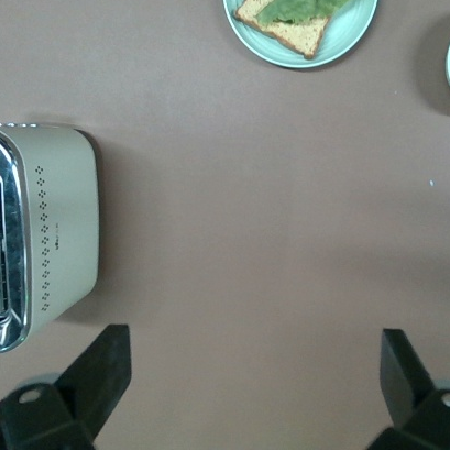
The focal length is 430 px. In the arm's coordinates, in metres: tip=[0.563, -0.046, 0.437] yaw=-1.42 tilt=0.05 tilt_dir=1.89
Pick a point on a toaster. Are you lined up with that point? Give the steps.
Toaster: at (13, 188)
Going straight down, the gripper lands at: (292, 204)
Gap right in the picture ~ -0.280 m
Gap up in the picture ~ 0.044 m
Picture right, in the arm's axes = (cos(yaw), sin(yaw)) = (cos(-1.42), sin(-1.42)) = (0.150, -0.989)
Picture up, in the arm's axes = (-sin(yaw), cos(yaw)) = (0.989, 0.150)
Move = gap right * picture right + gap up * picture up = -0.280 * (0.150, -0.989) + 0.044 * (0.989, 0.150) = (0.002, 0.284) m
Goal = tip + move = (0.563, -0.046) + (0.002, 0.284) = (0.565, 0.238) m
Length of the move = sqrt(0.002**2 + 0.284**2) = 0.284 m
Lined up (within 0.02 m)? 0.284 >= 0.02, so no
